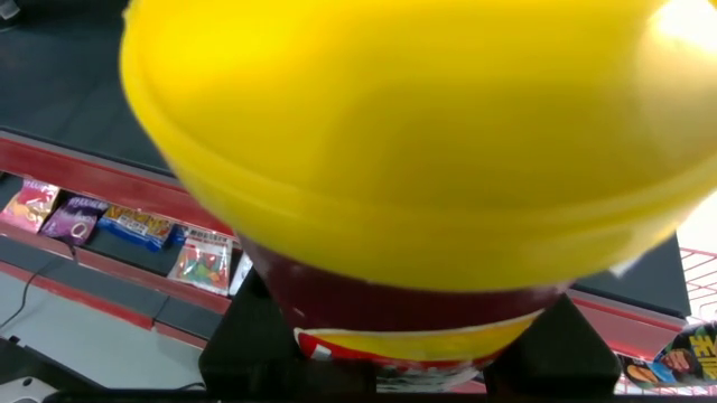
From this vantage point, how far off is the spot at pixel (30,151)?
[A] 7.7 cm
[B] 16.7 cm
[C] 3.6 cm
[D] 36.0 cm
D
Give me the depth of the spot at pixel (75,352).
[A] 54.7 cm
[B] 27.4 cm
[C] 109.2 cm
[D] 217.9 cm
C
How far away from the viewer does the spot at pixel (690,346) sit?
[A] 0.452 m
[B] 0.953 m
A
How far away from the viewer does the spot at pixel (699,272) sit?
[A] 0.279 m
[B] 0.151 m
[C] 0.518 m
C
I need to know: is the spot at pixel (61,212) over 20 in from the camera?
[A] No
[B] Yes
B
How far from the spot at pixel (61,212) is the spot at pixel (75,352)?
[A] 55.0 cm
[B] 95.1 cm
A
